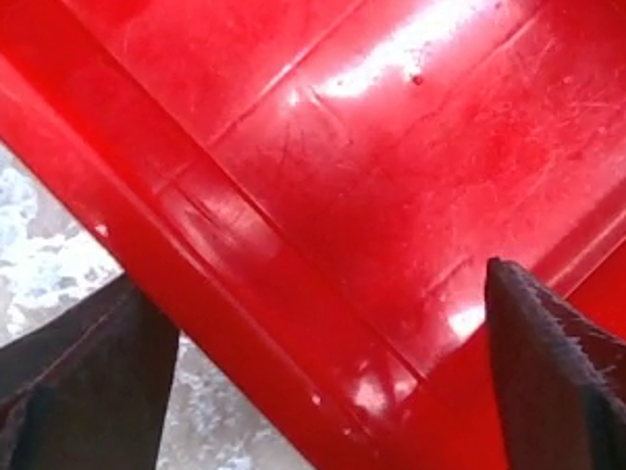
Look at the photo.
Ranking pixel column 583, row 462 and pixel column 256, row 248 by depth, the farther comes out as pixel column 256, row 248.
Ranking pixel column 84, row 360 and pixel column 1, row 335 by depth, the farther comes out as pixel column 1, row 335.
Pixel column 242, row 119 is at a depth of 196 millimetres.
